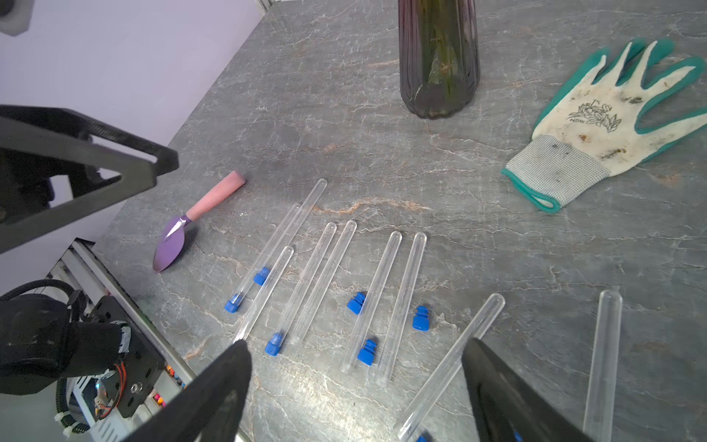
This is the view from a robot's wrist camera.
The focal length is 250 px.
1. Estimate how far from the lens the pink handle at column 234, row 180 is.
40.7 centimetres
2. Would moving the gripper 25 centimetres in its pointing direction leave it still before the test tube at column 364, row 318?
no
3. Where does the test tube at column 364, row 318 sit laterally compared with the fingertips?
0.9 centimetres right
4. I need to line up with the blue stopper at column 366, row 353. How far sideways?
1.1 centimetres right
5. Is the pink handle at column 234, row 180 right of the gripper or left of it?
left
